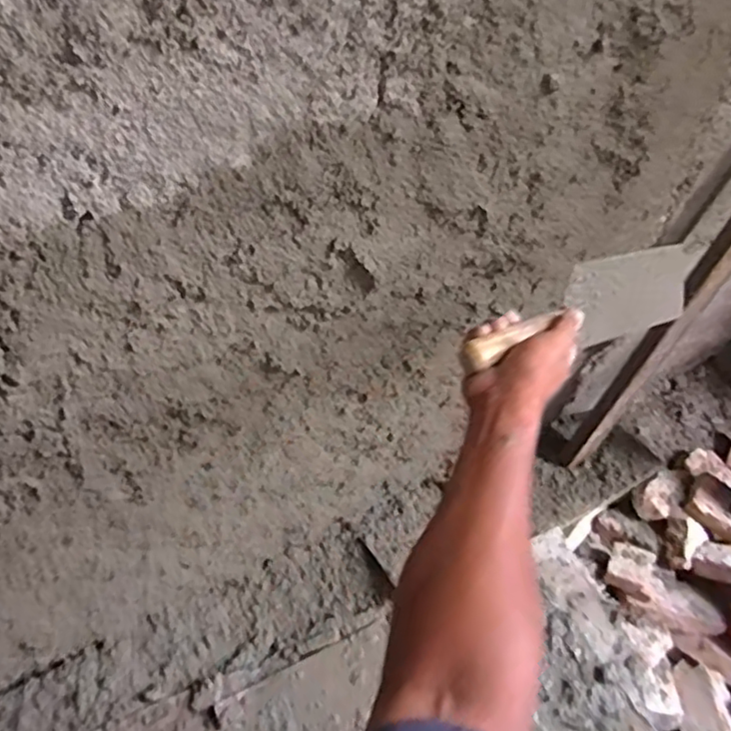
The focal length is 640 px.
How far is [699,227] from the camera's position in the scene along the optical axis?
913 millimetres

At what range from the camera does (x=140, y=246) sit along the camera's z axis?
20.06 inches

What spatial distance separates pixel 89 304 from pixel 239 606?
817 mm

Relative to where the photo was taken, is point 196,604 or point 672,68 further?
point 196,604

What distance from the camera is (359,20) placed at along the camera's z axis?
44.5 centimetres

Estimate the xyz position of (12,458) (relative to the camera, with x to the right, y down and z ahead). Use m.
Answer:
(-0.345, 0.090, 0.638)

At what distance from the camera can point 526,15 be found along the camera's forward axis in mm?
498

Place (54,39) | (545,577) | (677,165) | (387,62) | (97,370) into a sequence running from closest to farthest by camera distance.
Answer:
(54,39) < (387,62) < (97,370) < (677,165) < (545,577)

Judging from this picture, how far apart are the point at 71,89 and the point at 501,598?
40.7 centimetres

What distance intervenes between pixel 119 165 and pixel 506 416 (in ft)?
1.115

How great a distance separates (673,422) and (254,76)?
1.196m

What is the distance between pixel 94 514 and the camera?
79.1 centimetres

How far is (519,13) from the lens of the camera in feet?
1.619

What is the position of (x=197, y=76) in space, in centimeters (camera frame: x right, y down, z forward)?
(-11.3, -19.6, 42.6)

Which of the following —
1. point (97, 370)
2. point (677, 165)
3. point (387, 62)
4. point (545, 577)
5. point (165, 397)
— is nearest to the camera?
point (387, 62)

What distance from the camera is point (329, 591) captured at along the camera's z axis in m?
1.193

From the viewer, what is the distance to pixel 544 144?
60.9 cm

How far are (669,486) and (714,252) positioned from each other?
0.522 metres

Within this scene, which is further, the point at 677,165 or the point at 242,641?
the point at 242,641

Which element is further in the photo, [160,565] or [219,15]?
[160,565]

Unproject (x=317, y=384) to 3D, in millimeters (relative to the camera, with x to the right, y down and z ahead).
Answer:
(-58, 23, 779)

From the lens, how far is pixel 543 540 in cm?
115.3

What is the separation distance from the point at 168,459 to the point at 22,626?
39.2 centimetres
